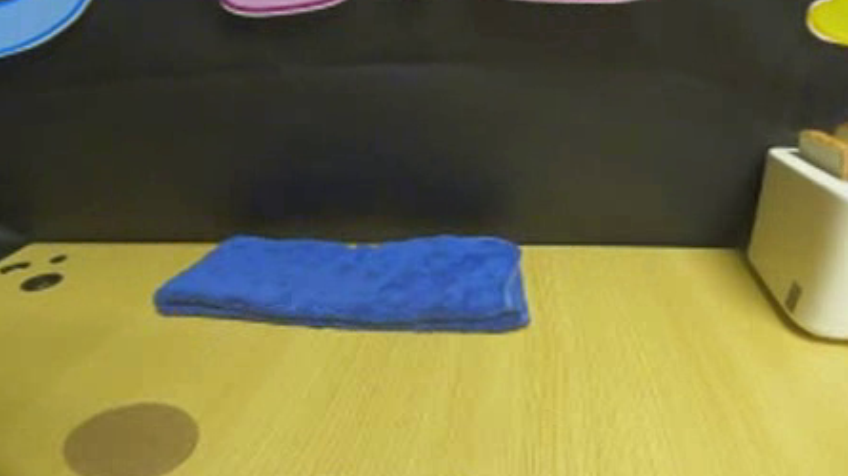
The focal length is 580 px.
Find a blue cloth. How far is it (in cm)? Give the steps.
Position in the image: (433, 282)
Opposite edges: (166, 283), (521, 283)
Apparent size = 521 - 166 = 355 px
Real size: about 34.0 cm
Distance = focal length * real size / apparent size = 580 * 34.0 / 355 = 55.5 cm
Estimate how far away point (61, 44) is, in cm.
45.8
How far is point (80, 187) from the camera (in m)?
0.61
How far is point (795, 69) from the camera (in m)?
0.40
